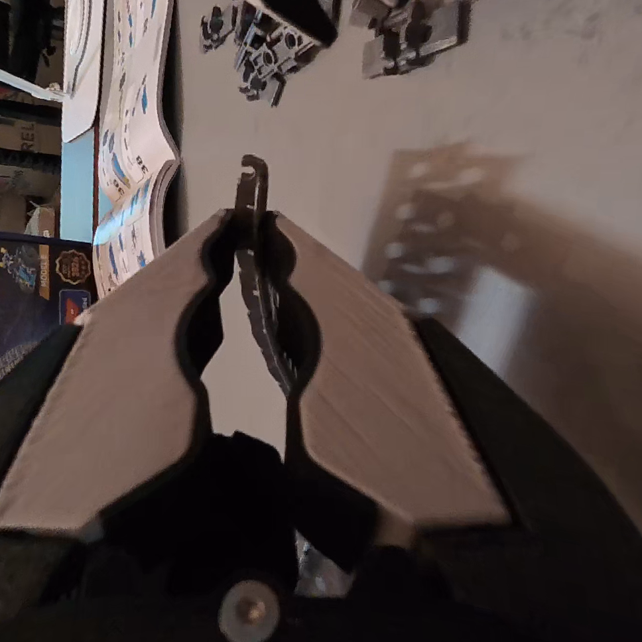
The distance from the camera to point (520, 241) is 13.2 centimeters.
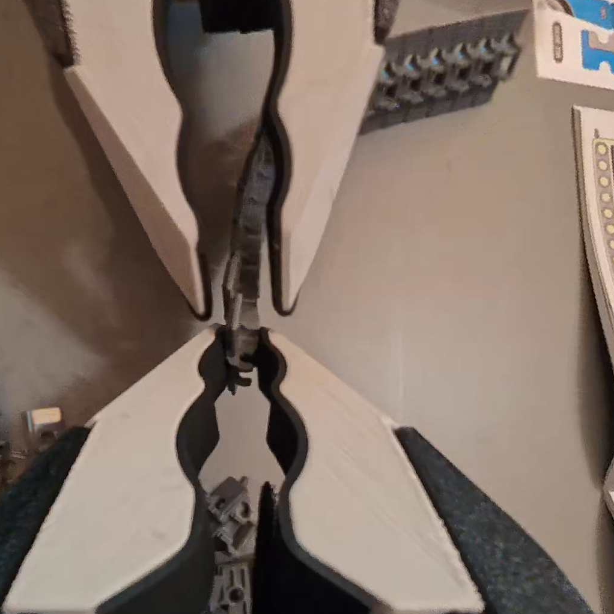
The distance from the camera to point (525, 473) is 21.8 centimeters.
